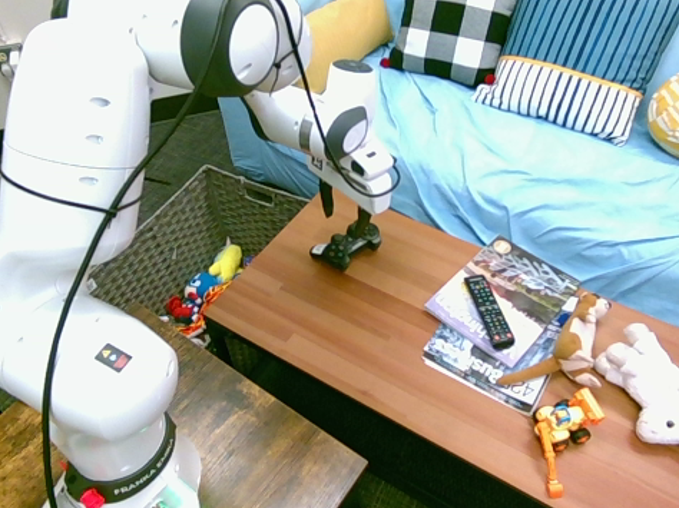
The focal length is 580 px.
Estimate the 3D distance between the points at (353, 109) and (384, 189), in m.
0.18
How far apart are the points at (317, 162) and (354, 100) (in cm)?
22.1
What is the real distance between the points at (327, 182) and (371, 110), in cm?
20.7
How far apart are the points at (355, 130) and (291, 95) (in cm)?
11.8
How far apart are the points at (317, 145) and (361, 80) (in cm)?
13.1
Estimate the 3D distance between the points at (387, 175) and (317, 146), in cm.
17.5
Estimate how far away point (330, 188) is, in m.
1.16
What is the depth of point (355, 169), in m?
1.02
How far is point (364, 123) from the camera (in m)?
0.95
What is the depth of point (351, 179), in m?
1.07
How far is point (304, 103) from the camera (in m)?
0.92
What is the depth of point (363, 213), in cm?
110.7
